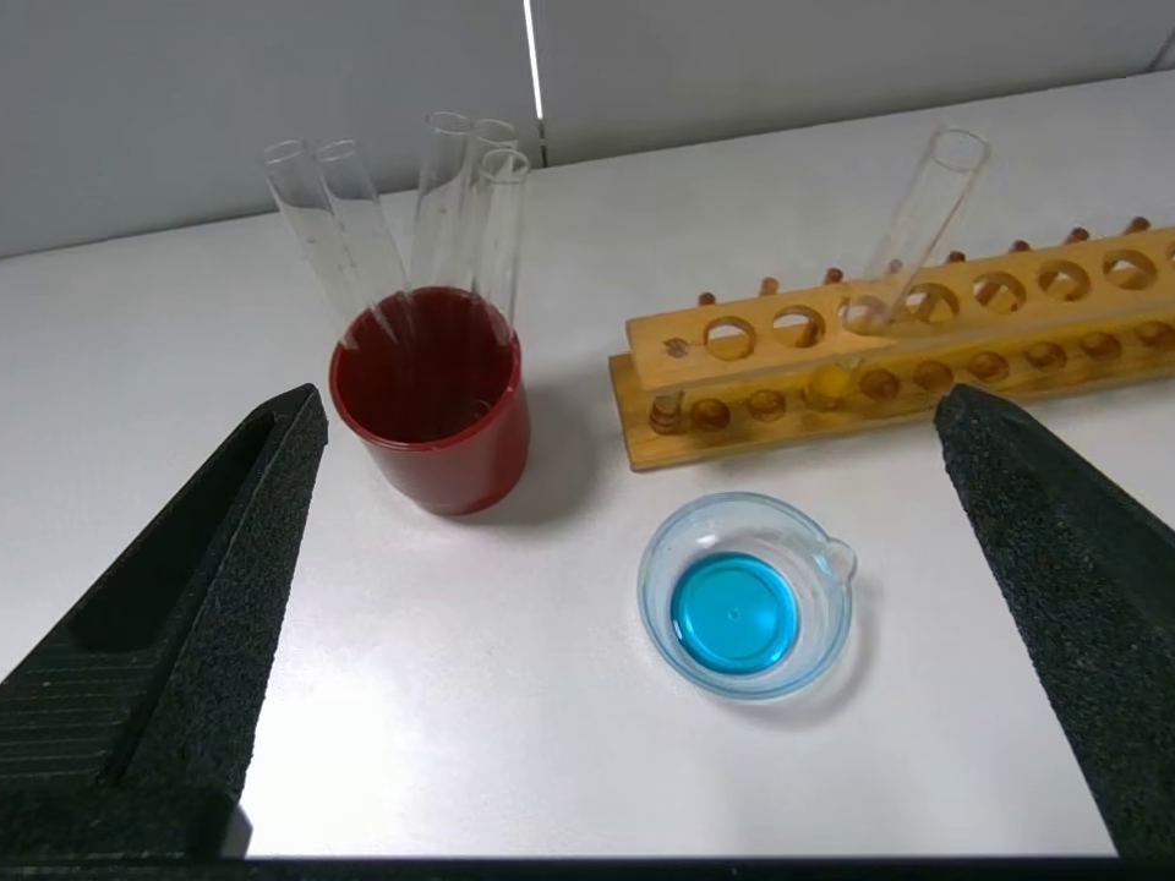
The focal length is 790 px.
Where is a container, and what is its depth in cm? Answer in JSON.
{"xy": [747, 595], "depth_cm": 37.2}
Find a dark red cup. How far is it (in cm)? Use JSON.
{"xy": [433, 398], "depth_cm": 39.6}
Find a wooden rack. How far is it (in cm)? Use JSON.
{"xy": [1020, 318], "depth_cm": 33.2}
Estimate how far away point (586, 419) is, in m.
0.424
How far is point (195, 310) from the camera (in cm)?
47.7
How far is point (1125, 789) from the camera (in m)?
0.081
